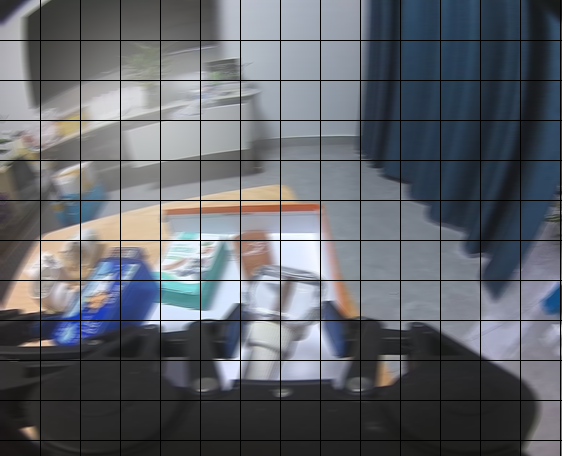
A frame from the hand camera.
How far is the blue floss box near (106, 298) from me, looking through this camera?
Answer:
~14.3 centimeters.
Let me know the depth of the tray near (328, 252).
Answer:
~28.2 centimeters.
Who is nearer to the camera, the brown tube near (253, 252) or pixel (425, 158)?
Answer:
The brown tube near (253, 252).
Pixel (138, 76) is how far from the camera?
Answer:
~101.7 centimeters.
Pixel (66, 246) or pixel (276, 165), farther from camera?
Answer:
Pixel (276, 165).
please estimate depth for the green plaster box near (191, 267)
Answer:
~28.2 centimeters.
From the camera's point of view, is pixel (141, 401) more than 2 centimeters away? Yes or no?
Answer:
Yes.
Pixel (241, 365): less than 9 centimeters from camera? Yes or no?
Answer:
No.
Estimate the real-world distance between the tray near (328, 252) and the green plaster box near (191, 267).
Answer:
~15.2 centimeters.
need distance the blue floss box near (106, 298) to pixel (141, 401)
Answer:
~13.0 centimeters.
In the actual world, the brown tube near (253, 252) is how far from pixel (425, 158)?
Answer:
~106.2 centimeters.
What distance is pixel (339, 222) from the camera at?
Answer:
~104.3 centimeters.
